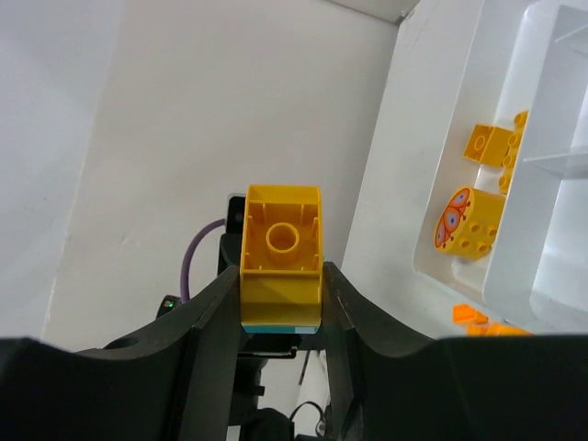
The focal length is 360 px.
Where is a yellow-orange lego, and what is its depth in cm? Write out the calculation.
Position in the image: (282, 229)
Edge pixels: (280, 324), (283, 185)
Size in the image = √((283 − 280)² + (324 − 185)²) = 139 px
Actual size ≈ 5.7 cm
Depth = focal length × actual size ÷ size in the image = 360 × 5.7 ÷ 139 = 14.8 cm
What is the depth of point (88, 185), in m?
0.717
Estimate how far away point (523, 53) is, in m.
0.316
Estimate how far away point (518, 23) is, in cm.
32.6
